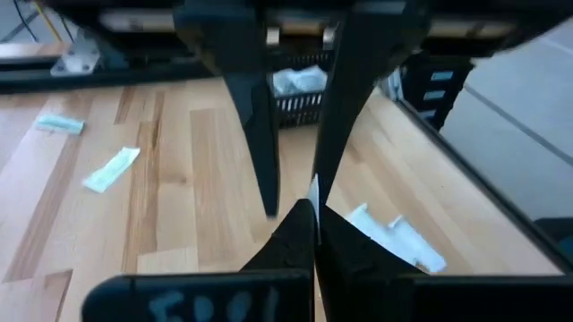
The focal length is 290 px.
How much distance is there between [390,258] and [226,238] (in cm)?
18.9

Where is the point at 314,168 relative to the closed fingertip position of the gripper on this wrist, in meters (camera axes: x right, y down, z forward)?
(0.000, -0.017, 0.001)

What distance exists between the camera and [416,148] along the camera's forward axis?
0.33 meters

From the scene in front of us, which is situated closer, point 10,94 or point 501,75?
point 10,94

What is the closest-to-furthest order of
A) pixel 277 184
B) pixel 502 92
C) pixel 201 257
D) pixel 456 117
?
1. pixel 277 184
2. pixel 201 257
3. pixel 456 117
4. pixel 502 92

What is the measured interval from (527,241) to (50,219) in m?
0.40

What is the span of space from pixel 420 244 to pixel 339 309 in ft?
0.63

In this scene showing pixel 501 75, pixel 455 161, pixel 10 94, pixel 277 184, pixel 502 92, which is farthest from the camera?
pixel 501 75

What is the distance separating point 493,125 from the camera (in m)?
1.83

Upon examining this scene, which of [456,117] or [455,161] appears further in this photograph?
[456,117]

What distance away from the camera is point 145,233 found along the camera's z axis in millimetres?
233

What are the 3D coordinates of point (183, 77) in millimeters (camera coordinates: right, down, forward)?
(-151, -124, 416)

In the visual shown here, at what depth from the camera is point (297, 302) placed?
3.6 cm

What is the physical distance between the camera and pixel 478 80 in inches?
87.91

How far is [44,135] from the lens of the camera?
0.31 m

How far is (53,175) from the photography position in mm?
272

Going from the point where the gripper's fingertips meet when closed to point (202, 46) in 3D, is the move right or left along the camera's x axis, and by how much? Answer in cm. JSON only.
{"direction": "left", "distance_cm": 4.1}

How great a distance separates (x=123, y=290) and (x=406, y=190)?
281mm

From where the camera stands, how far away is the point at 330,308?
3.12 inches

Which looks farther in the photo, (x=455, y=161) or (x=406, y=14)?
(x=455, y=161)

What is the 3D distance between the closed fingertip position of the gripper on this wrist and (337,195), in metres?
0.17

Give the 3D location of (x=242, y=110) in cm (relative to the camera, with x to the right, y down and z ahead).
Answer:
(-1.7, -2.0, 10.7)

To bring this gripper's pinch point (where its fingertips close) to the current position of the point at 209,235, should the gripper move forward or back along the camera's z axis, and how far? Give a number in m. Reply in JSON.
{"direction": "forward", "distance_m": 0.125}

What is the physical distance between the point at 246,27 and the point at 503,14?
0.314 ft

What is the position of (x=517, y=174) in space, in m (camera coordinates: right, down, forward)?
(1.208, 0.060, 1.519)

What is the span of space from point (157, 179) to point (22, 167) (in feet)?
0.43

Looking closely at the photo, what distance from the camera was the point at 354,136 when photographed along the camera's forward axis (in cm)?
34.3
